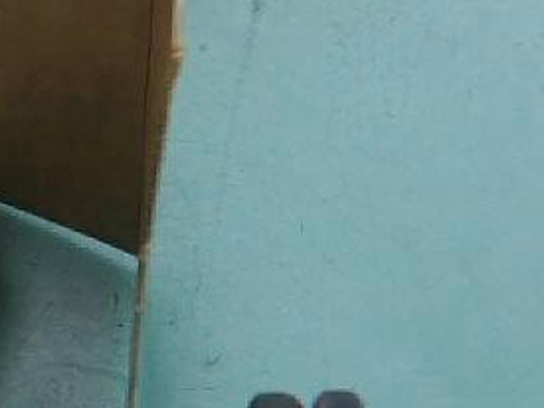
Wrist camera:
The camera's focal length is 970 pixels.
Input: The spot at (313, 24) farther than the spot at (418, 315) by? No need to be exact. Say it as you would aloud.
Output: Three inches.
Input: Quick one: depth of the spot at (22, 131)? No need to be exact. Say it as you would aloud.
Output: Fourteen inches.
Input: Estimate the distance from the camera to the spot at (216, 12). No need to be exact. Say it as you would aloud.
Output: Nineteen inches.
Input: Depth estimate for the spot at (283, 383), please. No need to be exact. Say it as you would aloud.
Output: Fifteen inches.
Input: Camera-to-spot at (119, 319) range? No need to be exact. Say it as you would aloud.
Output: Fifteen inches.
Input: Is the gap between the camera and the spot at (173, 335) smaller than 32 inches? (yes/no)
Output: Yes.
Input: Let me check the distance from the spot at (283, 383) to the spot at (22, 131). No need to be exact. Say it as you would aloud.
Output: Five inches.
